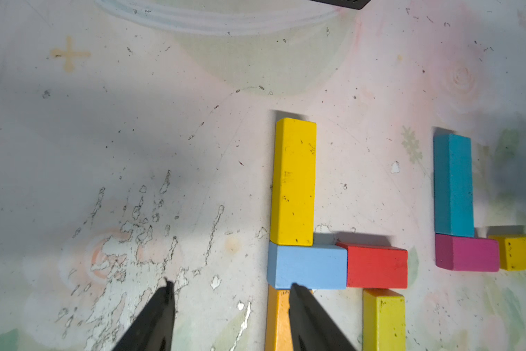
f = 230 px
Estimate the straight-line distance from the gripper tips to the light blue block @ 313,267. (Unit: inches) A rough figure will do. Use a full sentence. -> The light blue block @ 313,267 lies roughly 4 inches from the fingertips.
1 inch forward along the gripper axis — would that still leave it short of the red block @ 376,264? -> yes
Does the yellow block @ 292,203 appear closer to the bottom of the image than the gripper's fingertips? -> No.
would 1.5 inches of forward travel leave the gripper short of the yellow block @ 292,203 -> yes
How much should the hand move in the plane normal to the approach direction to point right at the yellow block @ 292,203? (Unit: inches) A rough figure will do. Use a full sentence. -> To line the gripper up with the yellow block @ 292,203 in its own frame, it should move 2 inches to the right and 1 inch down.
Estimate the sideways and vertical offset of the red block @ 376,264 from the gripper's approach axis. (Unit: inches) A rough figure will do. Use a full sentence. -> In the tool frame, pointing the fingers straight at the red block @ 376,264 calls for a shift of 5 inches to the right and 3 inches down.
